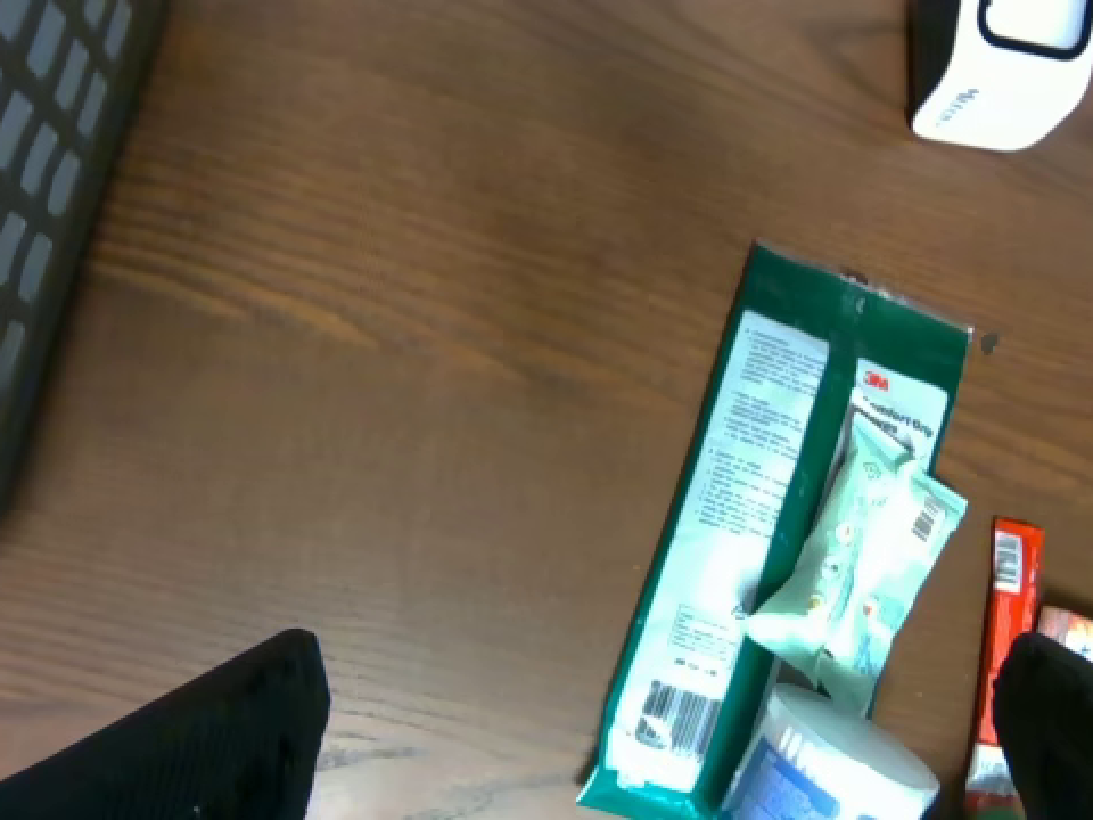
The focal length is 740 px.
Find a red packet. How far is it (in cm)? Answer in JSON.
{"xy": [1016, 536], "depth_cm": 42.7}
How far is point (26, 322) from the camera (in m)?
0.295
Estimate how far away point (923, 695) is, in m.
0.405
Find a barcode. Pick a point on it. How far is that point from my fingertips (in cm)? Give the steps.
Where the fingertips would meet: at (647, 673), depth ≈ 9.5 cm
Barcode: at (677, 718), depth ≈ 36.2 cm
Forward = object depth − fingertip depth = 36.2 − 9.5 = 26.7 cm
Right of the fingertips ≈ 1.2 cm
Down from the fingertips ≈ 11.7 cm
Straight-line distance = √(forward² + right² + down²) = √(26.7² + 1.2² + 11.7²) = 29.2 cm
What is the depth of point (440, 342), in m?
0.375
